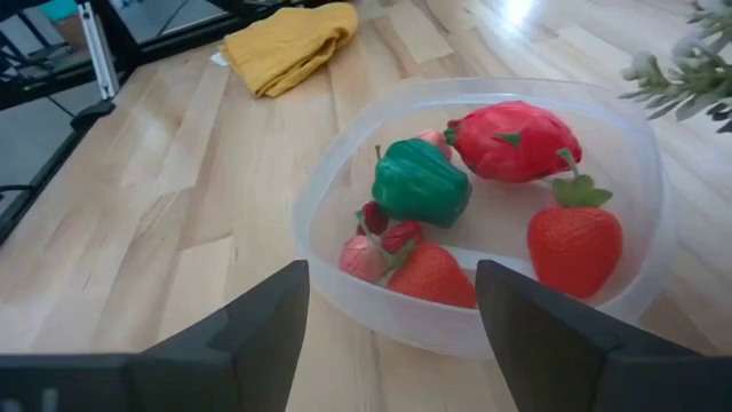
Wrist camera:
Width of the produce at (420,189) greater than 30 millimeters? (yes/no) yes
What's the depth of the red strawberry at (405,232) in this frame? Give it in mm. approx. 197 millimeters
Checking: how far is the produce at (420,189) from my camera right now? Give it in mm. approx. 200 millimeters
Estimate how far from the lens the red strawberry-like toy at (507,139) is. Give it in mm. approx. 208 millimeters
